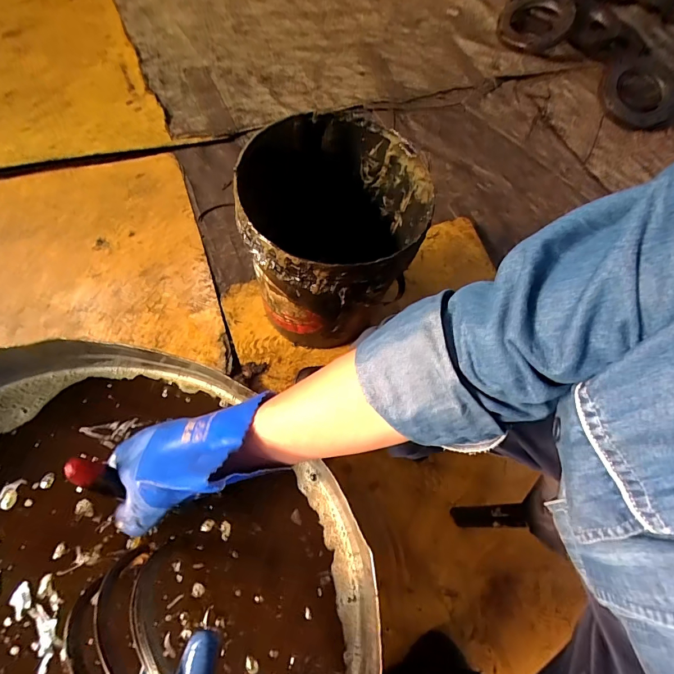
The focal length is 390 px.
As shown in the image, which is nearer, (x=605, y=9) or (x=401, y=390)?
(x=401, y=390)

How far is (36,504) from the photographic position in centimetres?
40.8

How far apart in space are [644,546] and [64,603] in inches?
18.99

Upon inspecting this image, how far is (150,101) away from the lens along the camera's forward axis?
106.0cm

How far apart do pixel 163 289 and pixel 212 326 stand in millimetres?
142

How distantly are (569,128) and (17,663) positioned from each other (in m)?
1.577

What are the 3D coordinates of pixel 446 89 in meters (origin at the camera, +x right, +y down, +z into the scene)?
(0.283, -0.640, 0.997)

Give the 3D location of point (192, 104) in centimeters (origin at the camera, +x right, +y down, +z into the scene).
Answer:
(-39.2, -63.2, 104.9)

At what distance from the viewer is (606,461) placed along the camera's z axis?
8.53 inches

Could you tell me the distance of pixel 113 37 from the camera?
119.4cm

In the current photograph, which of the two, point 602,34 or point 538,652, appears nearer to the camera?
point 538,652

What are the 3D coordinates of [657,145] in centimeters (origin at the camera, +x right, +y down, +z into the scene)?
(102.4, -61.3, 123.6)

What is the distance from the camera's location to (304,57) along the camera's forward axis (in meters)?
1.036

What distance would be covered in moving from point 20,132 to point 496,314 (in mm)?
1275

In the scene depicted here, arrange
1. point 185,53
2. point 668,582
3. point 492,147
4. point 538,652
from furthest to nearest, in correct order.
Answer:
point 185,53
point 492,147
point 538,652
point 668,582

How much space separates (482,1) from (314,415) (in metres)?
1.181

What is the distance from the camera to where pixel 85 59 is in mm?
1116

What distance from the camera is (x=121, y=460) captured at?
35.6 cm

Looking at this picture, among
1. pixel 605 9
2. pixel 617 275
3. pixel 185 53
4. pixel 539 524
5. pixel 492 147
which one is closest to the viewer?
pixel 617 275

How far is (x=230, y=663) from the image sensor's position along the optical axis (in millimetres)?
369

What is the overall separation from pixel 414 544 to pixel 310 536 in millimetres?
371

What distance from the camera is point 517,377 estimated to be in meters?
0.234
